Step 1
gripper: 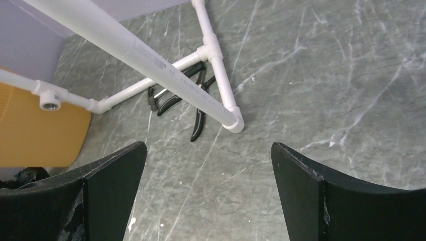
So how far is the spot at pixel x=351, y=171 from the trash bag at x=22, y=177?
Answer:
80 cm
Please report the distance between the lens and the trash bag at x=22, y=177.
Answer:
60 cm
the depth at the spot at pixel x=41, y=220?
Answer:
6 cm
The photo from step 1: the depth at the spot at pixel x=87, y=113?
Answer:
64 cm
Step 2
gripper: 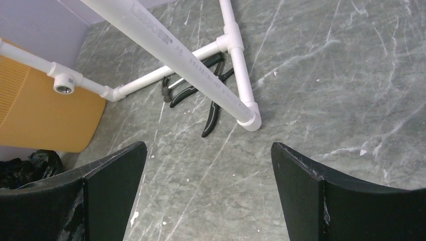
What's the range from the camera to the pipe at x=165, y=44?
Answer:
18 cm
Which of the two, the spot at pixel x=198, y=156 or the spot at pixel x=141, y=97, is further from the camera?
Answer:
the spot at pixel x=141, y=97
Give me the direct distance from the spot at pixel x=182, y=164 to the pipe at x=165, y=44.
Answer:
31 cm
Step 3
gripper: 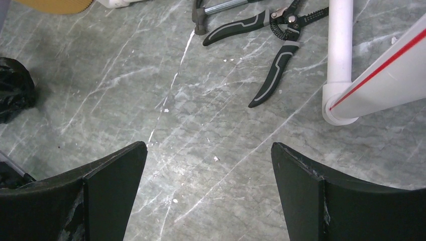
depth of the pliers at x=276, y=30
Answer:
30 cm
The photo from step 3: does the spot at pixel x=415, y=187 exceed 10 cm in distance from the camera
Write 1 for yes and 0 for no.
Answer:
1
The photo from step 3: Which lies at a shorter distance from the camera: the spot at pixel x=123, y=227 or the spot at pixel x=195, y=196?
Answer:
the spot at pixel x=123, y=227
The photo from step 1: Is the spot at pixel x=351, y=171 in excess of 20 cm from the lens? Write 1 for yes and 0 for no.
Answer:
1
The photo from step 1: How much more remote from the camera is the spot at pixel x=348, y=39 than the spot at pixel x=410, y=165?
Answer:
8 cm
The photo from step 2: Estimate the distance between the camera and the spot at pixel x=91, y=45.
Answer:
79 cm
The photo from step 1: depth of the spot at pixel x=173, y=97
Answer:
52 cm
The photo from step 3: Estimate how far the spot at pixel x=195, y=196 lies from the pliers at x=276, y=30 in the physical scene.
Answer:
26 cm
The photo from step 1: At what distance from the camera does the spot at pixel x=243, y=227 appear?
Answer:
38 cm
